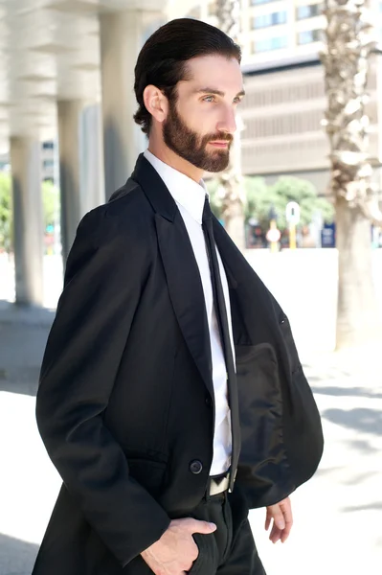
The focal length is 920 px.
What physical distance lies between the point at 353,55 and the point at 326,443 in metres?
5.93

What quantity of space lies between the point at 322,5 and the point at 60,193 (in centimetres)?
818

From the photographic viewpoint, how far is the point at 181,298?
60.2 inches

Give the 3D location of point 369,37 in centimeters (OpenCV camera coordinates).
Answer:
(207, -290, 1070)

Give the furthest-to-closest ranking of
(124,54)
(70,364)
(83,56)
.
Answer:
(83,56), (124,54), (70,364)

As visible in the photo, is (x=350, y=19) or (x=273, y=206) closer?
(x=350, y=19)

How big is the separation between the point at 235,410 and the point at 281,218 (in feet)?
242

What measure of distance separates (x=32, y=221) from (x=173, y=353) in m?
19.9

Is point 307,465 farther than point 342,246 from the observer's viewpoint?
No

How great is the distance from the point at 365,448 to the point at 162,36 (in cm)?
469

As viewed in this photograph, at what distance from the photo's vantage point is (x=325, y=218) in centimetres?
7688

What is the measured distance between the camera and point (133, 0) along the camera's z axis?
939 cm

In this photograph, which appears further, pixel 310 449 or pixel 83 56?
pixel 83 56

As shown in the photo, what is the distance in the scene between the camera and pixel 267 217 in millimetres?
75188

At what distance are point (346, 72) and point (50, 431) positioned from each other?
9.80 meters

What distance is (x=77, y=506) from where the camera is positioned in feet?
5.05

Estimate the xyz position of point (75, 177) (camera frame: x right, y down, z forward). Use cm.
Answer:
(-221, -209, 1753)

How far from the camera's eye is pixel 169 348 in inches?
60.4

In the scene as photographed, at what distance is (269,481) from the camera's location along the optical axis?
180cm

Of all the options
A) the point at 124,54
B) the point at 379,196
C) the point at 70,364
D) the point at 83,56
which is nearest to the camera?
the point at 70,364

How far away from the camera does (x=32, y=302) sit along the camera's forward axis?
2027 cm

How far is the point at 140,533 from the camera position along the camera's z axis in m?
1.42

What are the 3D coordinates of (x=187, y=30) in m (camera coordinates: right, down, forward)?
(-0.01, -0.46, 1.66)
